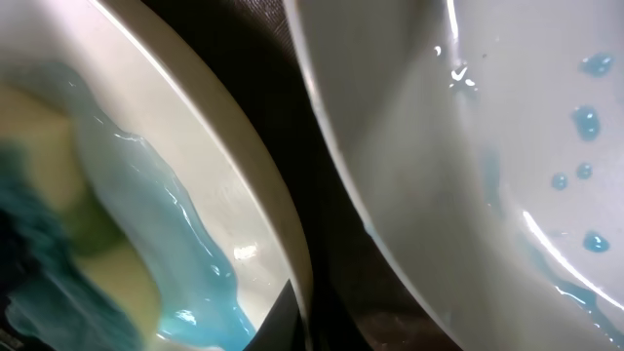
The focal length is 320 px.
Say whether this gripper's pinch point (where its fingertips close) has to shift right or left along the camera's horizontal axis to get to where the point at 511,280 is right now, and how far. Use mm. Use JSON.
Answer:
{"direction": "right", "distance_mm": 36}

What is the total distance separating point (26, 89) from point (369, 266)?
12.1cm

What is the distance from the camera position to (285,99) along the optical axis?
7.0cm

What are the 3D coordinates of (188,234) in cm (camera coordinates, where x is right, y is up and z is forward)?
(-4.0, -2.0, 10.6)

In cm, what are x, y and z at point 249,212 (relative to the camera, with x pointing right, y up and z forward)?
(-1.7, -1.0, 8.9)

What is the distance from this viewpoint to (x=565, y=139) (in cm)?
4.3

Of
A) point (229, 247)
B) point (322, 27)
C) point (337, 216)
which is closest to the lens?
point (322, 27)

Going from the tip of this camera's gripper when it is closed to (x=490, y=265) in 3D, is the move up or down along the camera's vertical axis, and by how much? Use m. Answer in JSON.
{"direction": "up", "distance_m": 0.019}

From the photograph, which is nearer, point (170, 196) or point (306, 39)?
point (306, 39)

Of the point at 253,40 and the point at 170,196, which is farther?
the point at 170,196

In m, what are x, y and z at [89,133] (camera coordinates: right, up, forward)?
(-0.073, 0.014, 0.104)

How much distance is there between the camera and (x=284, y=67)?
0.216ft

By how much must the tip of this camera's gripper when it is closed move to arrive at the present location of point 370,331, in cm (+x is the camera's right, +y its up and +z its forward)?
(1.9, -1.3, 0.2)

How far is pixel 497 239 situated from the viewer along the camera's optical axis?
5.4cm

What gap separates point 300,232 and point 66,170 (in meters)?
0.093

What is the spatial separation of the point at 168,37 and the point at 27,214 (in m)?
0.096

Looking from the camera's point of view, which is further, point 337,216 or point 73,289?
point 73,289

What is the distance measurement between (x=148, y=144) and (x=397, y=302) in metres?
0.085

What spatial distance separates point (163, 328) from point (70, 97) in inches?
3.98

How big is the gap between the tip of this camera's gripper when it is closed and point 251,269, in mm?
20

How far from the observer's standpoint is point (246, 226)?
9.2 centimetres

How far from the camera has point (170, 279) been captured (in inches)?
4.86

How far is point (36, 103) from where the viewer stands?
105 mm

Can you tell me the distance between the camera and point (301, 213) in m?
0.084

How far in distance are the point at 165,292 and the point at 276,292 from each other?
0.058 meters

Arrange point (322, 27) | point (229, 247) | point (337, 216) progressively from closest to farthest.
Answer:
point (322, 27), point (337, 216), point (229, 247)

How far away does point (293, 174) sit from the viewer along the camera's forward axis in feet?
0.259
